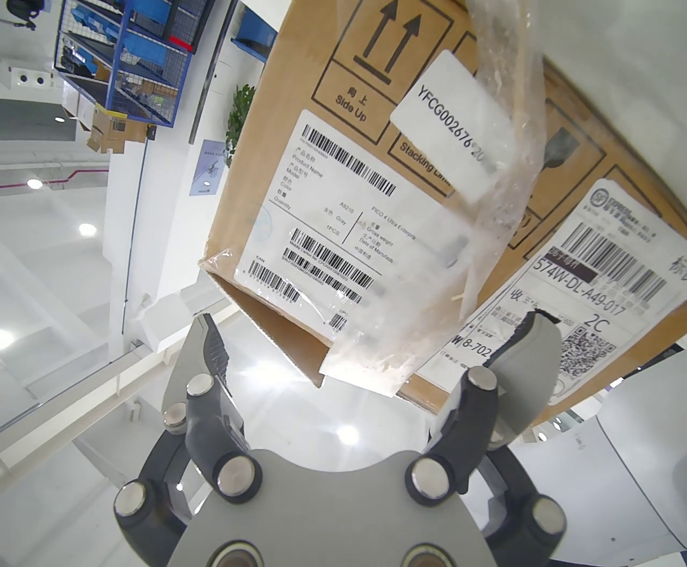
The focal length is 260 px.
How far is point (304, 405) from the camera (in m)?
4.60
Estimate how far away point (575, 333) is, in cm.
12.9
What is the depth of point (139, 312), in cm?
370.2
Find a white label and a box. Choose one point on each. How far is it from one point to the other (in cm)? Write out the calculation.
White label: pixel (612, 272), depth ~ 11.4 cm
Box: pixel (110, 132), depth ~ 217.7 cm
Offset in the image plane ~ 256.5 cm
Depth offset = 217.7 - 11.4 = 206.3 cm
Total distance = sqrt(offset in the image plane**2 + depth offset**2) = sqrt(256.5**2 + 206.3**2) = 329.2 cm
